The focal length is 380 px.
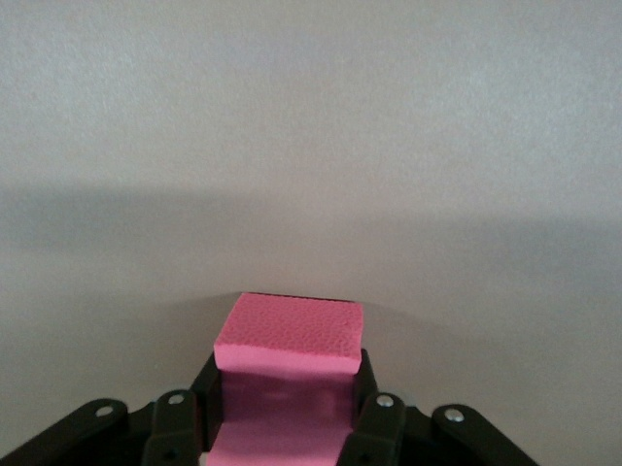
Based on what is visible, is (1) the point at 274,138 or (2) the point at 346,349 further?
(1) the point at 274,138

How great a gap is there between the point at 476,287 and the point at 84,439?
0.564 ft

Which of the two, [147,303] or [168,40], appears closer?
[168,40]

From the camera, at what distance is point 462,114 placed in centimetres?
17.3

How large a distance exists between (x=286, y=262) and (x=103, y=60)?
127mm

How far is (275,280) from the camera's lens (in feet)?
0.627

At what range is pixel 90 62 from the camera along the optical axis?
0.564 feet

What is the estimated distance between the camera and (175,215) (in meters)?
0.185

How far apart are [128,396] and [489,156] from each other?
226 mm

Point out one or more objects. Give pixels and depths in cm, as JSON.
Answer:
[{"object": "deep pink block", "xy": [289, 330], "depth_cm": 15.3}]

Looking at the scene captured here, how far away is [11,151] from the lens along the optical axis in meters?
0.181

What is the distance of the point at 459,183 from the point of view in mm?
180

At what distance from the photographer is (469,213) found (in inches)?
7.18

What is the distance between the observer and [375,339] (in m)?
0.197

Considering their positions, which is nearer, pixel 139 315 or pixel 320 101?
pixel 320 101

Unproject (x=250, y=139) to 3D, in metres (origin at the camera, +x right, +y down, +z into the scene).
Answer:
(-0.030, -0.046, 0.178)

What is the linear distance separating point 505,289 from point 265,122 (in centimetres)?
14.5

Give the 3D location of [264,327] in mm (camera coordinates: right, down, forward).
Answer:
(-20, 37, 153)
